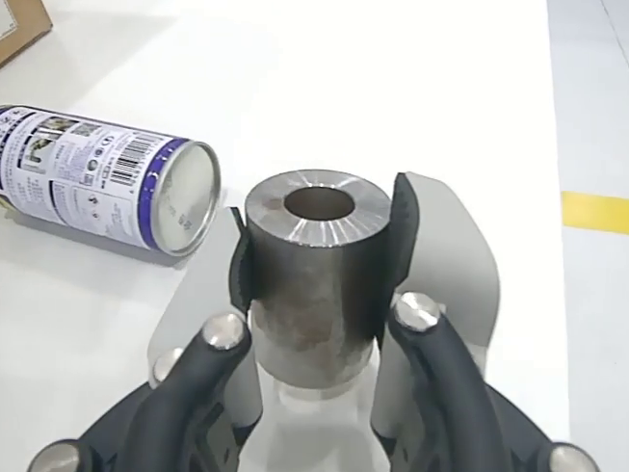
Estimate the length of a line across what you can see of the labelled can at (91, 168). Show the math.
Physical size ~ 4.2 cm
Edges: (76, 231), (104, 122)
Size in the image = sqrt((104 - 76)**2 + (231 - 122)**2) = 113 px
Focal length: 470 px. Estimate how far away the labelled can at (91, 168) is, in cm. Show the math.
Distance from the camera = focal length * physical size / size in the image = 470 * 4.2 / 113 = 17.5 cm
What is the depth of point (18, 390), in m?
0.16
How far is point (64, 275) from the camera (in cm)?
18.4
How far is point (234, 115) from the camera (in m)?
0.24
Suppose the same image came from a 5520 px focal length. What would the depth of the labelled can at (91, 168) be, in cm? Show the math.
Distance from the camera = focal length * physical size / size in the image = 5520 * 4.2 / 113 = 205.2 cm
